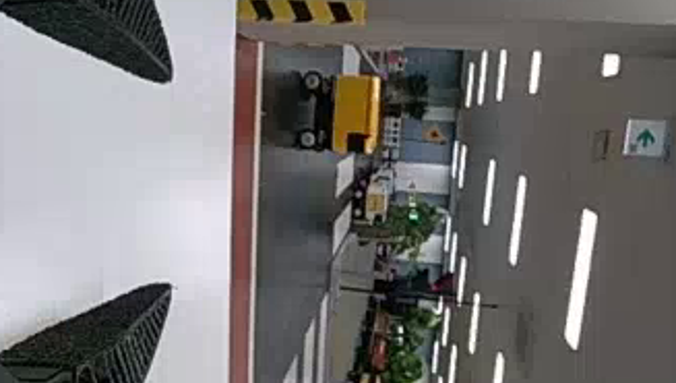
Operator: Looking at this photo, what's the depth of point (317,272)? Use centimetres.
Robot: Roughly 572 cm
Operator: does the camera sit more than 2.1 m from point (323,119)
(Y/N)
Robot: Y
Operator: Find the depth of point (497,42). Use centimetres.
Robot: Roughly 243 cm
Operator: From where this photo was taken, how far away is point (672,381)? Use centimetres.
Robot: Roughly 262 cm
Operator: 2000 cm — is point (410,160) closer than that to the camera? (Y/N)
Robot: Y
